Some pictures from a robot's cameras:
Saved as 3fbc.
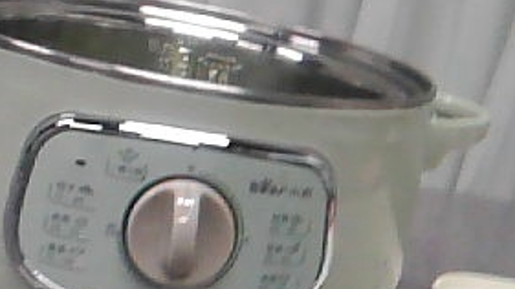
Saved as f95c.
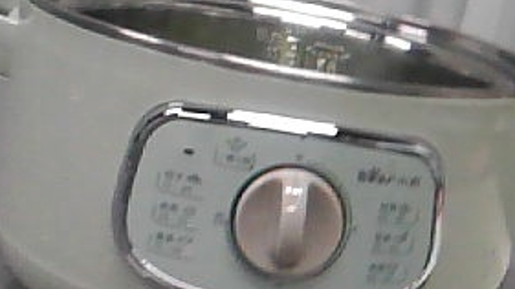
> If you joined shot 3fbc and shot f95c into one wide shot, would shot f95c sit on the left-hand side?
yes
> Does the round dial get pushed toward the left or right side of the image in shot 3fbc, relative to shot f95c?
left
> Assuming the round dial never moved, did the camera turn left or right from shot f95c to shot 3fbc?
right
